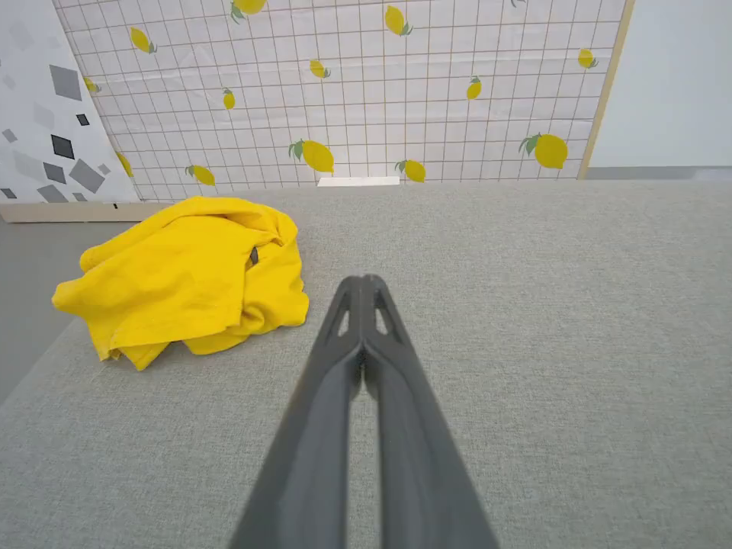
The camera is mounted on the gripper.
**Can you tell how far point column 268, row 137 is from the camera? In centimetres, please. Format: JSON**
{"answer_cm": 92.7}

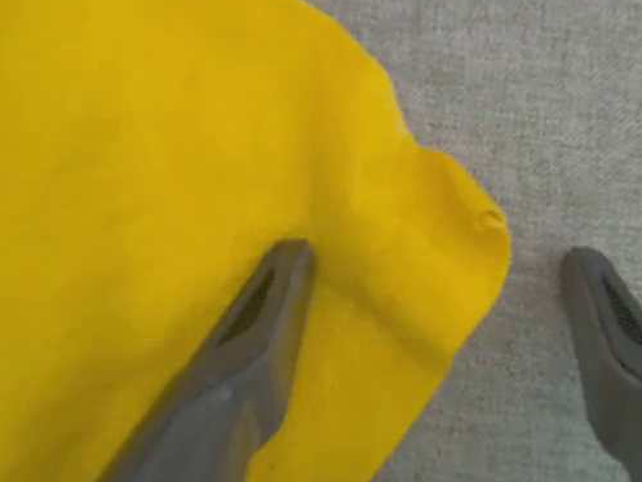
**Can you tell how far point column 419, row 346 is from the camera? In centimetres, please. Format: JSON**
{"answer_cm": 9.8}

